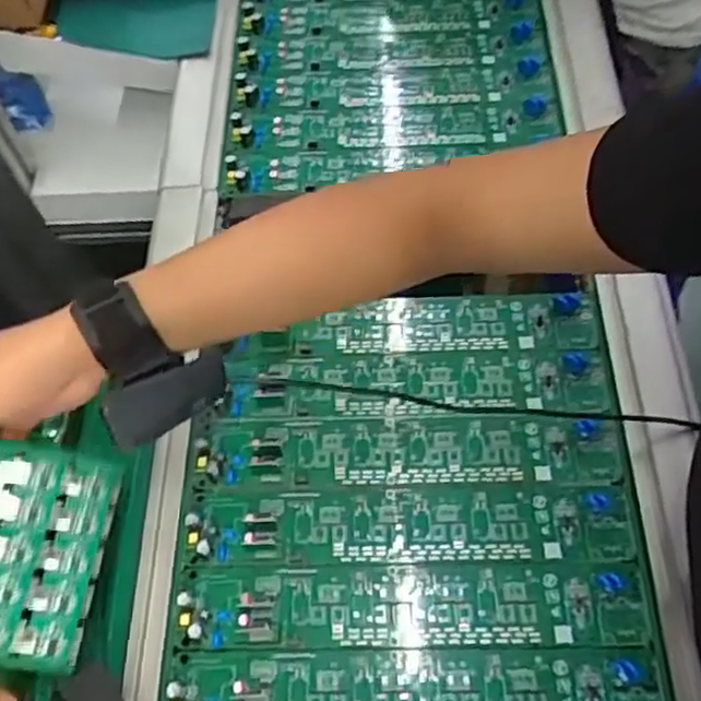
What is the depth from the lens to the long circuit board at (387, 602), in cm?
44.2
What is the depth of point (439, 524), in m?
0.46
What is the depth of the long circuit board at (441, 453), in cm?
48.7
